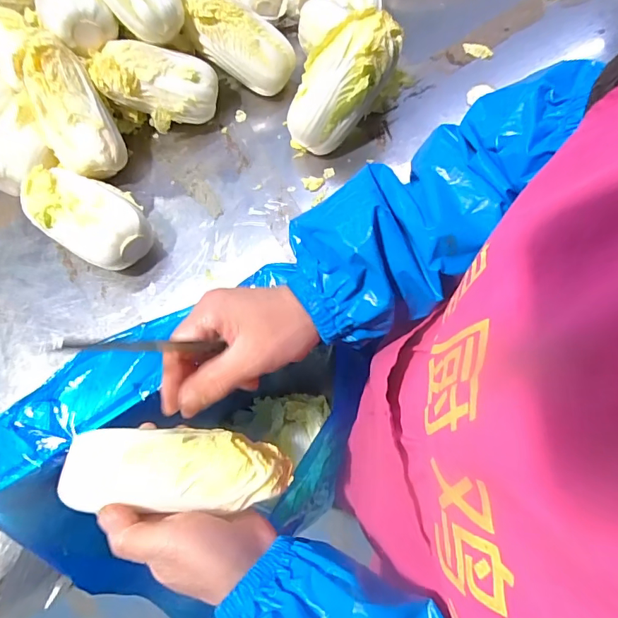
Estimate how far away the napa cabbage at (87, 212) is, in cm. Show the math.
Edges: (26, 177), (148, 253)
Actual size: about 16.1 cm
Size in the image = sqrt((148 - 26)^2 + (253 - 177)^2) = 144 px
Focal length: about 450 px
Depth = focal length * actual size / size in the image = 450 * 16.1 / 144 = 50.3 cm
